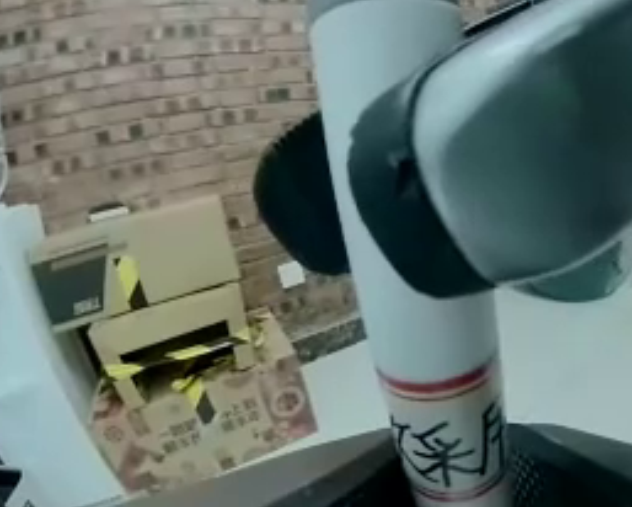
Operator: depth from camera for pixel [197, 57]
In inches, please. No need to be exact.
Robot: Approximately 47 in
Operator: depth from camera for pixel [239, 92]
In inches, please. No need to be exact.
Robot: Approximately 50 in
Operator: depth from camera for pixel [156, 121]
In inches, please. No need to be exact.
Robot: Approximately 48 in
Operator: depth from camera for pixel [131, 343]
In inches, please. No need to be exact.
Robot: Approximately 37 in
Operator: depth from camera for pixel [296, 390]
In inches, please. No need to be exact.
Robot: Approximately 44 in
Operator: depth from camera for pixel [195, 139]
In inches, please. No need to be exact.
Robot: Approximately 50 in
